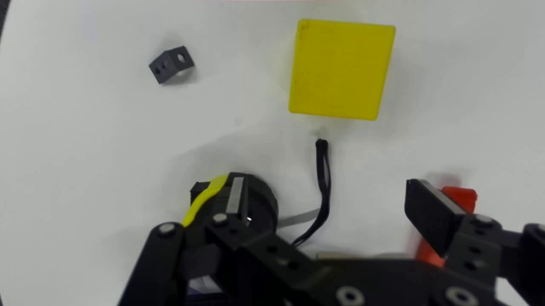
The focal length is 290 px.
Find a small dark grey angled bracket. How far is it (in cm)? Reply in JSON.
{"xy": [171, 64], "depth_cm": 19.8}
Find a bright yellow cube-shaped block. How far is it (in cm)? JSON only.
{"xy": [342, 69], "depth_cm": 15.4}
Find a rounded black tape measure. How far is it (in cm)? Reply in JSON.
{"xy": [262, 195], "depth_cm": 21.4}
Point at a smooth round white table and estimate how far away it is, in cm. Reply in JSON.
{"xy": [68, 140], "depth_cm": 23.8}
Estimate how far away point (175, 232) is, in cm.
10.6
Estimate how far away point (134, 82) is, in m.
0.217
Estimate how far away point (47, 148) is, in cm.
24.2
